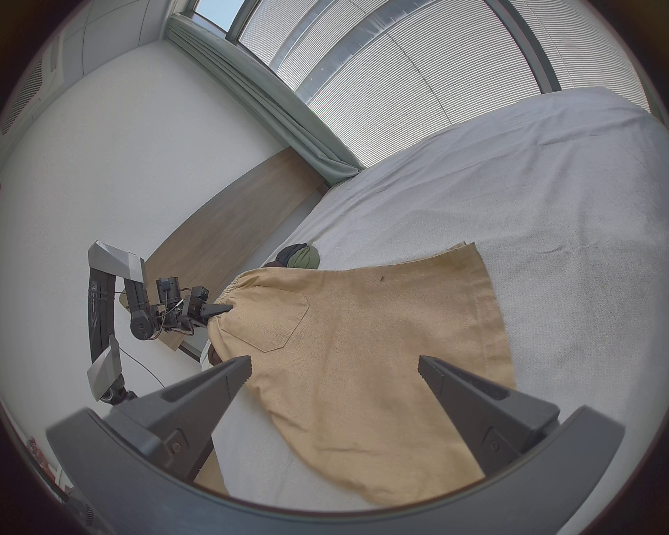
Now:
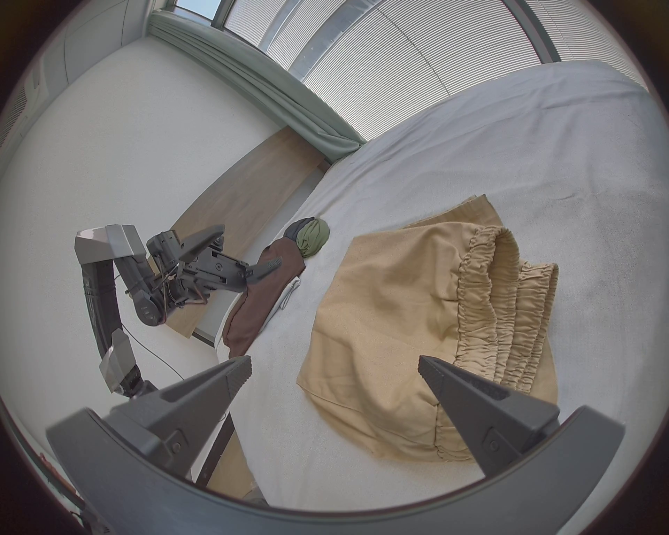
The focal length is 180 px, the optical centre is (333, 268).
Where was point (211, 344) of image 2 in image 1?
[197, 358]
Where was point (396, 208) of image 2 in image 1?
[384, 245]
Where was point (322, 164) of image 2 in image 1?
[321, 186]
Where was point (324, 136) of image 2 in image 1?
[324, 160]
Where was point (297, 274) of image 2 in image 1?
hidden
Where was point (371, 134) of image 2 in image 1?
[370, 160]
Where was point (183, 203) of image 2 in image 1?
[181, 215]
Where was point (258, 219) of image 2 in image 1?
[253, 237]
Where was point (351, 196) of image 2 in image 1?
[344, 226]
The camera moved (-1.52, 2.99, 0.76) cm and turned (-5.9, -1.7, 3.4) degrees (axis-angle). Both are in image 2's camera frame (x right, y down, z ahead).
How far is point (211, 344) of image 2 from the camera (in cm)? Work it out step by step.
Match in image 1: (197, 358)
Lens distortion: too large to triangulate
Estimated depth ≈ 75.6 cm
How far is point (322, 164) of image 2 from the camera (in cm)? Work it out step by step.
Match in image 1: (321, 186)
Lens distortion: too large to triangulate
Estimated depth ≈ 126.9 cm
